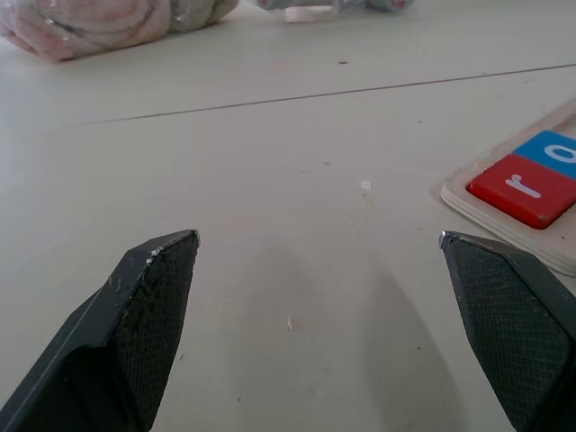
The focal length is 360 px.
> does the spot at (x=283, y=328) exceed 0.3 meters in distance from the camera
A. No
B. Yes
A. No
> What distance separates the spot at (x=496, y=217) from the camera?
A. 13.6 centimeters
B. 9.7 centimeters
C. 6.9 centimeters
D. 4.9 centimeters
A. 13.6 centimeters
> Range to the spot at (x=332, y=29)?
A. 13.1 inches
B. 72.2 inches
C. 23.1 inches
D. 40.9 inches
A. 13.1 inches
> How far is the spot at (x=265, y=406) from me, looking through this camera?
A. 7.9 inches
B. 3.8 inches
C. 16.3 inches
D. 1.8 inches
B. 3.8 inches
